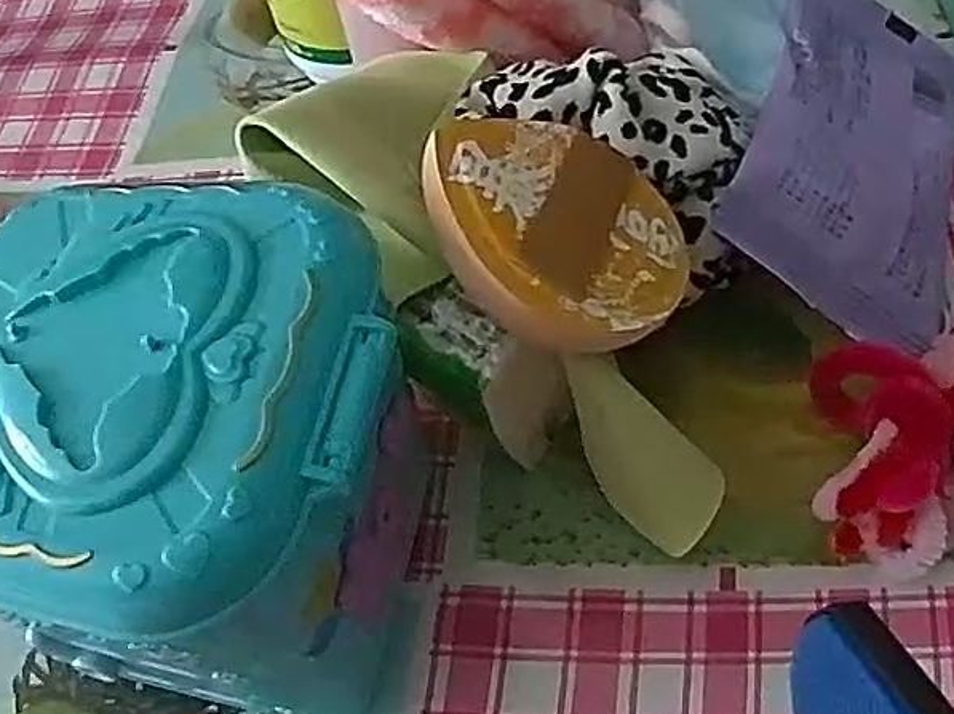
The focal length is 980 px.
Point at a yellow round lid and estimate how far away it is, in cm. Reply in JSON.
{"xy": [556, 235], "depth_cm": 15.8}
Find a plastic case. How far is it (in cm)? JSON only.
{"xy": [149, 438], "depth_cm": 13.1}
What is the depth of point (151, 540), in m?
0.125
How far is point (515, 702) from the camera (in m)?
0.182
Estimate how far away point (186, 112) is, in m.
0.311
